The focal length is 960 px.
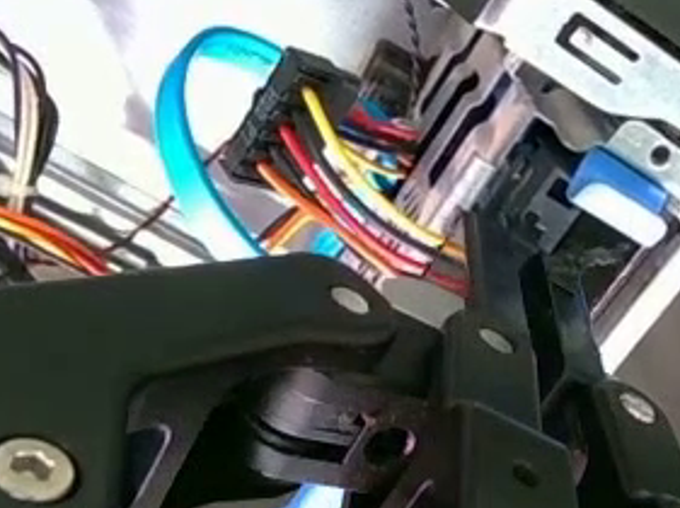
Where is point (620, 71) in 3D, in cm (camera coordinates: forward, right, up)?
(14.1, 4.1, 2.7)

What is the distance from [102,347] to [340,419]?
0.033 meters

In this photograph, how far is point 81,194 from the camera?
0.333 metres

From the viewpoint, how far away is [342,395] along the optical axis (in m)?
0.108

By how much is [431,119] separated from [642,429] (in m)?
0.135

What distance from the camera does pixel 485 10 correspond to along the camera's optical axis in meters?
0.139

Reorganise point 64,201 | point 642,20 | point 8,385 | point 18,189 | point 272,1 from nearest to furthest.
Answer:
point 8,385, point 642,20, point 18,189, point 272,1, point 64,201

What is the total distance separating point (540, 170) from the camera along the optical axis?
0.550 feet

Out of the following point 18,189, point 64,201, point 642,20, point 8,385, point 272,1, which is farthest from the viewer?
point 64,201

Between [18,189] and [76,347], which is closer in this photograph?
[76,347]

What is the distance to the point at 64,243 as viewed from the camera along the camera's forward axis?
0.242m

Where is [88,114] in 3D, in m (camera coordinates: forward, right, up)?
(0.324, -0.081, 0.044)

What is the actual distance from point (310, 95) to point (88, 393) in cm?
10.6

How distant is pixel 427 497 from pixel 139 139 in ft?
0.832

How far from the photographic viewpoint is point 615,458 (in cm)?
10.8

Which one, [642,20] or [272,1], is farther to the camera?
[272,1]

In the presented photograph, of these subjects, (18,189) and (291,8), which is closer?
(18,189)

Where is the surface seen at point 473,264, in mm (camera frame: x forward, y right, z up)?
(148, 21, -2)

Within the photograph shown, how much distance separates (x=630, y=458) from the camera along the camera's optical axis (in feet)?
0.356

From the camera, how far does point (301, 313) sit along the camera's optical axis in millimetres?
106

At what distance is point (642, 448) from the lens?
0.112 m

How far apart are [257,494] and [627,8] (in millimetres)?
82

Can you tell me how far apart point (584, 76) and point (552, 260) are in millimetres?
31
